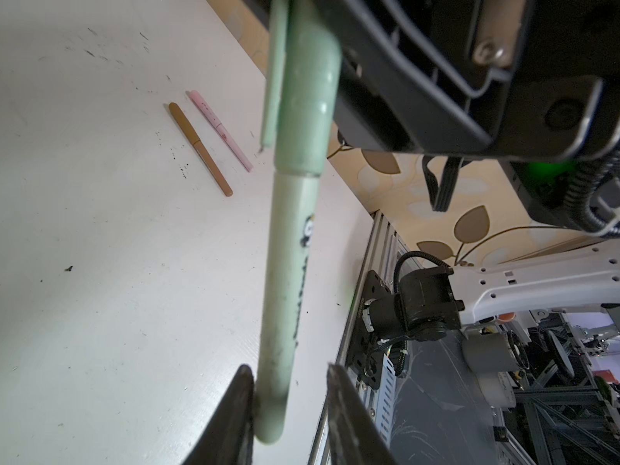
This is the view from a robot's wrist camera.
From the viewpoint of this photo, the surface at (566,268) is 330 mm away.
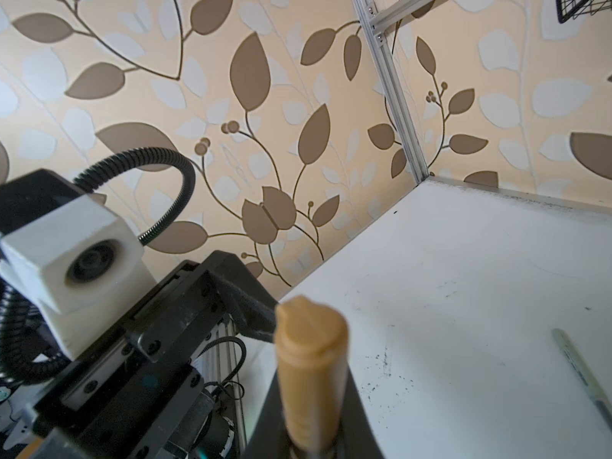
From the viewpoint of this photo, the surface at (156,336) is 151 mm away.
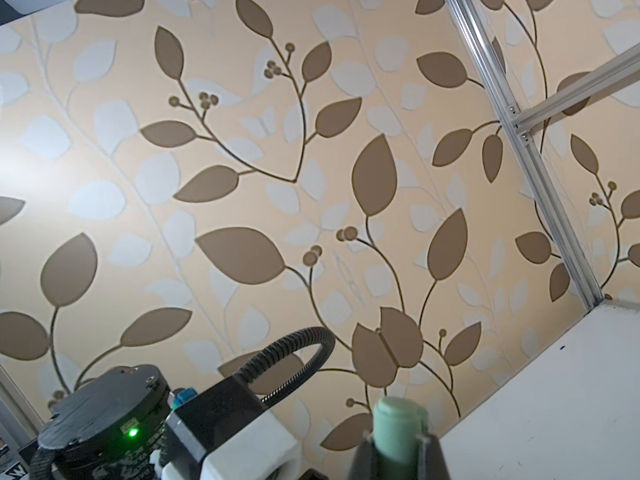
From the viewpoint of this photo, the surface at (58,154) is 703 mm away.
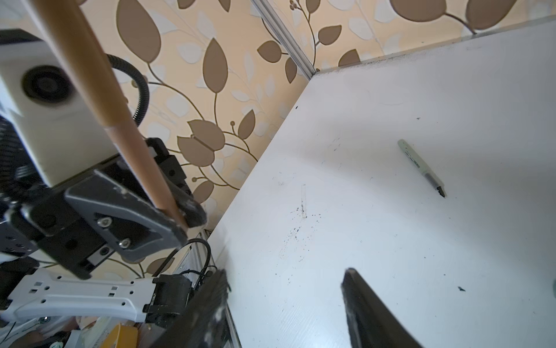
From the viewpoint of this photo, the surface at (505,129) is 264 mm away.
